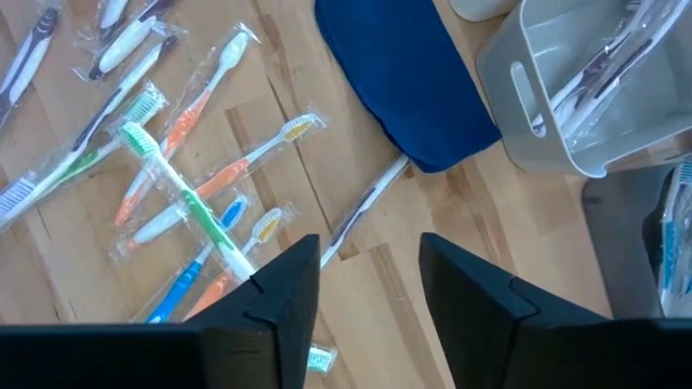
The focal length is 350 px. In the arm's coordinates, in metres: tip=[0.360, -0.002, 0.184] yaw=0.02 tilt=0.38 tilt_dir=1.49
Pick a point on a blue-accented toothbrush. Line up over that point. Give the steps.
Blue-accented toothbrush: pixel (231, 216)
Spot straight below the gripper: (347, 218)
Gap right in the picture ≈ -0.094 m
Gap up in the picture ≈ 0.001 m
Picture right, in the arm's axes = (cos(yaw), sin(yaw)) = (cos(0.02), sin(0.02)) = (1.000, 0.020)
Picture up, in the arm's axes = (-sin(yaw), cos(yaw)) = (-0.020, 1.000)
Move = gap right × picture right + gap up × picture up = -0.094 × (1.000, 0.020) + 0.001 × (-0.020, 1.000) = (-0.094, -0.001) m
Target = tip + move = (0.360, -0.002) + (-0.094, -0.001) = (0.266, -0.003) m
Distance to move = √((-0.094)² + (-0.001)²) = 0.094 m
Lined up already (within 0.02 m)? 0.094 ≥ 0.02, so no
